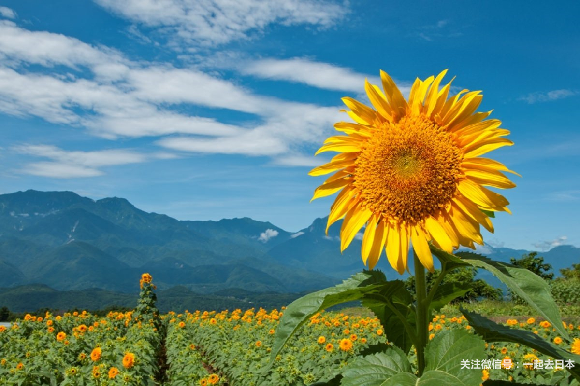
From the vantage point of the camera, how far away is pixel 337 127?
2.17m

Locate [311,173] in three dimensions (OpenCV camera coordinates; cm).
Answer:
(11, -9, 217)

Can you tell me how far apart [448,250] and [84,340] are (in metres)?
10.6

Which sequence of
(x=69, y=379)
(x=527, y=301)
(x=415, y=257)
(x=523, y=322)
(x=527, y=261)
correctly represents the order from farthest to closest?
(x=527, y=261), (x=523, y=322), (x=69, y=379), (x=415, y=257), (x=527, y=301)

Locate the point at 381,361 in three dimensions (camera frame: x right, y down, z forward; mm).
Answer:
(412, 762, 2039)

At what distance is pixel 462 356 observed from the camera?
1.82m

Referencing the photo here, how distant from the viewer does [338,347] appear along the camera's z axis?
846cm

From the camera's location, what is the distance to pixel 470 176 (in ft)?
6.72

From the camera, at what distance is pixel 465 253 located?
2.05 m

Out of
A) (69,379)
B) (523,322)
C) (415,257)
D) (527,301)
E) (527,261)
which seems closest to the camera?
(527,301)

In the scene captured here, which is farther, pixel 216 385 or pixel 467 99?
pixel 216 385

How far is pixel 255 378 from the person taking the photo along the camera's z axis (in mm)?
7328

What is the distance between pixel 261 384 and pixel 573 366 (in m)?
5.52

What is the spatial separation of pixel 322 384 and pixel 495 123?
5.23 feet

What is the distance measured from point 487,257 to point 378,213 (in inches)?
20.8

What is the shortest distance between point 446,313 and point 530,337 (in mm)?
16251

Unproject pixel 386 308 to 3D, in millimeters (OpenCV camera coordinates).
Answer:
(515, 612, 2395)

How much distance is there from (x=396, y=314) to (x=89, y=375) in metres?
6.63

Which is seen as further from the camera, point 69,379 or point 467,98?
point 69,379

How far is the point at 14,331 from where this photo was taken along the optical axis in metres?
12.1

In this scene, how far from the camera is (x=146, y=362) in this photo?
27.6 feet

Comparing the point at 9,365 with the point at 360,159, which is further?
the point at 9,365

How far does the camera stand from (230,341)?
449 inches
